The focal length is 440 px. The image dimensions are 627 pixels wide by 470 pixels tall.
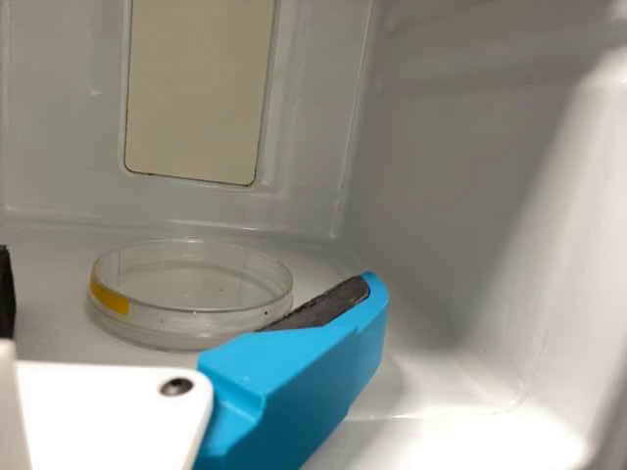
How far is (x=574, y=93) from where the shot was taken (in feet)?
0.520

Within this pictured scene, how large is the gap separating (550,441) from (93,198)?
31.5 cm

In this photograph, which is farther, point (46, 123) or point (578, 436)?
point (46, 123)

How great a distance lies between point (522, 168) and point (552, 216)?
26 millimetres

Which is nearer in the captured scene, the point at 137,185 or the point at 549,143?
the point at 549,143

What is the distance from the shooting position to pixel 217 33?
0.302 meters

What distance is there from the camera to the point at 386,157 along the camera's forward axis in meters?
0.303

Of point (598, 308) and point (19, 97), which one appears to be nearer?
point (598, 308)

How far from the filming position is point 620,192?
13.8cm

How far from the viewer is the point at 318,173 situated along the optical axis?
346 mm

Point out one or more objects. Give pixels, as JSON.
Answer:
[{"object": "petri dish", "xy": [197, 322]}]

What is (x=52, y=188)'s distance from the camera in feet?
1.052

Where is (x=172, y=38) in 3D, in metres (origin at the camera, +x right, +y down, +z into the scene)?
(-0.095, -0.132, 0.300)

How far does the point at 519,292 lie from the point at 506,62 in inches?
3.95

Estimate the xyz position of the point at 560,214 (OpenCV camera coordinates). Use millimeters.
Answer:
(89, -7, 161)

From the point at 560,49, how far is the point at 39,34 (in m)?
0.304

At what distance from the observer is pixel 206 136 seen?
32.4cm

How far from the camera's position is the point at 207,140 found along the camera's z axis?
0.325m
